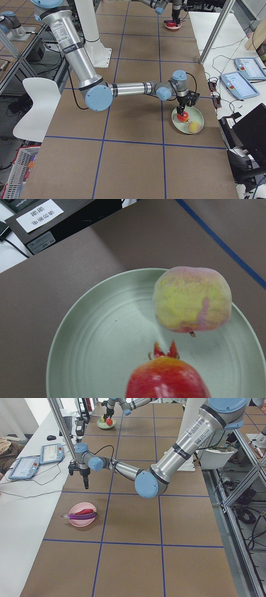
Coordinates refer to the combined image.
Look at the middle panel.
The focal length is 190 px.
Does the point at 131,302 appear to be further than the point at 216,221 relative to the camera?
No

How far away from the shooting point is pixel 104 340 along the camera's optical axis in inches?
9.36

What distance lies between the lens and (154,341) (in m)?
0.24

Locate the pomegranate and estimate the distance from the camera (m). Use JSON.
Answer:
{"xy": [166, 379], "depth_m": 0.162}

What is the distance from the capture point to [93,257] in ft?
0.95

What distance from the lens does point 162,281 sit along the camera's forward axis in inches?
7.73

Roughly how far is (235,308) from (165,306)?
9.3cm

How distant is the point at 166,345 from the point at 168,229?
18.2 cm

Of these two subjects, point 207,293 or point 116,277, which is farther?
point 116,277

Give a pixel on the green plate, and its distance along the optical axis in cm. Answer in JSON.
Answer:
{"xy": [104, 339], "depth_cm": 23.8}

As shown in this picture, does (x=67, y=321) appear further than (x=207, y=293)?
Yes

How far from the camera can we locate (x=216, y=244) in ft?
0.96

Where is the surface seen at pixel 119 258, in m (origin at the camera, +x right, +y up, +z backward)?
(-0.020, 0.058, -0.287)

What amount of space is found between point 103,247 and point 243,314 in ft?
0.72

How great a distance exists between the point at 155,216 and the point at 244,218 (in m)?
0.15

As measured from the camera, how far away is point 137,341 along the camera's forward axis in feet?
0.78

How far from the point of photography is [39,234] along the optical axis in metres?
0.35

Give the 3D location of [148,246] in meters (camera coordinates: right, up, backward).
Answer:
(0.024, 0.080, -0.295)

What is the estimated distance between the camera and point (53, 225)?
0.36 m
